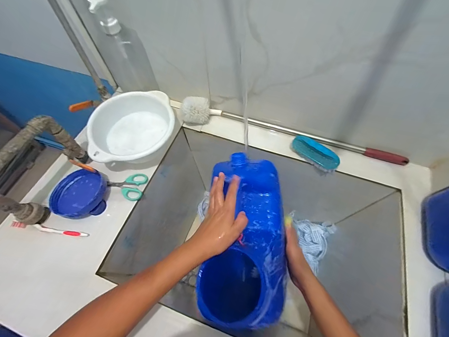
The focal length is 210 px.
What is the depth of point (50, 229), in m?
0.465
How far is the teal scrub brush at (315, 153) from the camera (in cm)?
53.5
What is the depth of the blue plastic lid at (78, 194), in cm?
49.4
